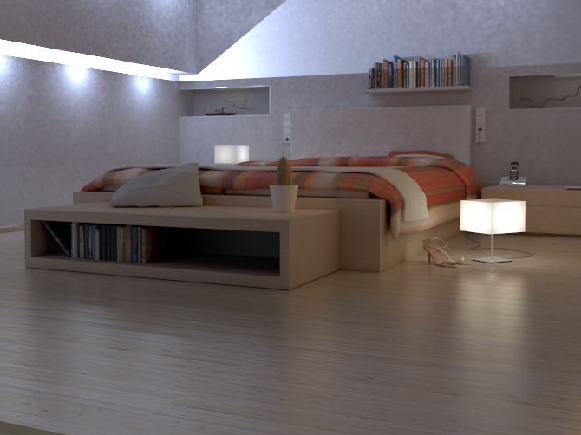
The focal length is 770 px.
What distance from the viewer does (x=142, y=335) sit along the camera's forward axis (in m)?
2.52

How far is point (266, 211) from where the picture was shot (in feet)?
12.4

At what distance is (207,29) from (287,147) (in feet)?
4.79

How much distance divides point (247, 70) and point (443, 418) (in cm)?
599

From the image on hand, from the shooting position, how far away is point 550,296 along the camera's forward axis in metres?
3.25

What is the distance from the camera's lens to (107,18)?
20.5ft

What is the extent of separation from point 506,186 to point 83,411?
478 centimetres

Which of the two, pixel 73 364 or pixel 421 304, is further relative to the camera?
pixel 421 304

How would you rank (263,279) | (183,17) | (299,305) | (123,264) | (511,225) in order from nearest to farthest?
(299,305)
(263,279)
(123,264)
(511,225)
(183,17)

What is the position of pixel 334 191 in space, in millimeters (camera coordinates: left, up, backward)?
(-229, 140, -4053)

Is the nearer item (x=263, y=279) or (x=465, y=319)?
(x=465, y=319)

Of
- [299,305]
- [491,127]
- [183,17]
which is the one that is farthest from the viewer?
[183,17]

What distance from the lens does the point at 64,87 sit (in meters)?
6.14

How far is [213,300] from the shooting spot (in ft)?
10.3

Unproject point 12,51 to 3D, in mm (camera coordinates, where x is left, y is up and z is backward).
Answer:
(2067, 1234, -5598)

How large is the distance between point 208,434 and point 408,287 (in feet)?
6.34

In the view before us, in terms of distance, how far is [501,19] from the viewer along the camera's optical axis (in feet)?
21.1

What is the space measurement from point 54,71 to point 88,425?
4825 mm

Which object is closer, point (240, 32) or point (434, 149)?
point (434, 149)

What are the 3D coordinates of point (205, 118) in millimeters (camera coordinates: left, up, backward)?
(856, 994, -7638)

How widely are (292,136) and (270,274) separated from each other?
3860mm

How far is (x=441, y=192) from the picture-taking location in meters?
4.80

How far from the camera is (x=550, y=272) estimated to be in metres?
3.89
